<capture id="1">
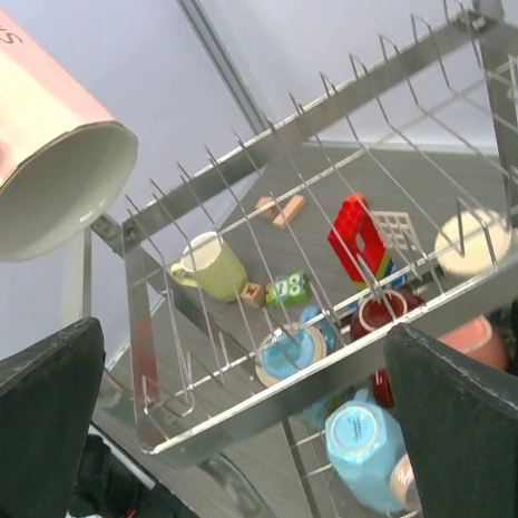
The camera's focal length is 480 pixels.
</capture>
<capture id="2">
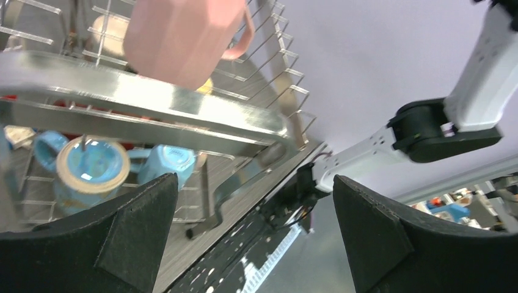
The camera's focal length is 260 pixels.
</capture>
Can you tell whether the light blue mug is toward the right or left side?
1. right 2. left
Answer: 2
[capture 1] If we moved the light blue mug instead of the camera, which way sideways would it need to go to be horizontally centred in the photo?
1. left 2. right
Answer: 1
